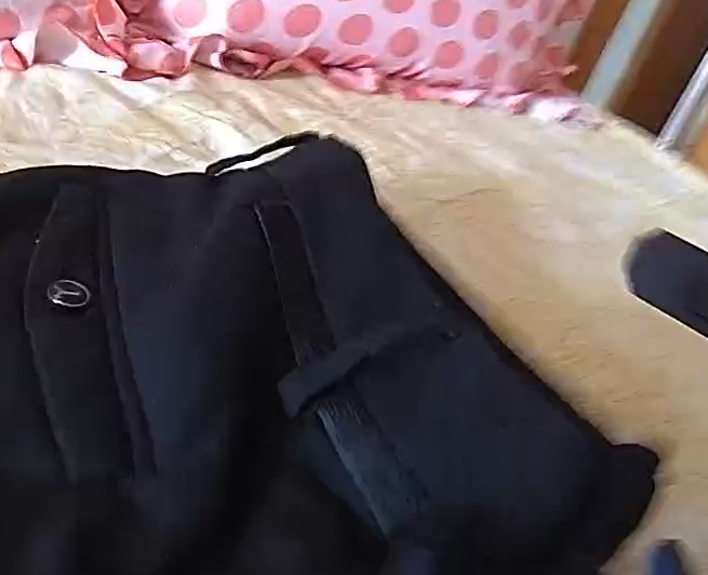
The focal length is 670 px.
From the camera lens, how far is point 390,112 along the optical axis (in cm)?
48.3

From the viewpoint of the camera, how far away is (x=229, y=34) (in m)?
0.464

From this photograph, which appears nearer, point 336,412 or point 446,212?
point 336,412

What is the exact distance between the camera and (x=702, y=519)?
0.690 ft

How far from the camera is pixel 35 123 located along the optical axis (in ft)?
1.100

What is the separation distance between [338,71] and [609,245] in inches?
10.39

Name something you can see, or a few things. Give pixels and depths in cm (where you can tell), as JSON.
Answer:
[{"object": "yellow bedspread", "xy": [545, 200], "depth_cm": 42.5}, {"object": "black pants", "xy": [37, 449]}]

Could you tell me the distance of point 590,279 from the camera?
35.0 centimetres

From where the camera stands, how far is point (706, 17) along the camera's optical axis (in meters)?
2.431

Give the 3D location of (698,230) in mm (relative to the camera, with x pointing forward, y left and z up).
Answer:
(488, -274, 53)

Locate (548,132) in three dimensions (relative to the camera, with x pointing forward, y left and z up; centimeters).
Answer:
(56.7, -16.6, 14.2)

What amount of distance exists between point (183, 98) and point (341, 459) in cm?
30.5

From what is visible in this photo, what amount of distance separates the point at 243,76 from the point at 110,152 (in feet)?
0.539

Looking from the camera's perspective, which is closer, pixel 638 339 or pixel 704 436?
pixel 704 436

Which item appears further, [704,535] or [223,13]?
[223,13]

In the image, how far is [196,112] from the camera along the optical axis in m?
0.385

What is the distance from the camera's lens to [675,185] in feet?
1.862

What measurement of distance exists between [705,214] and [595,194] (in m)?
0.139
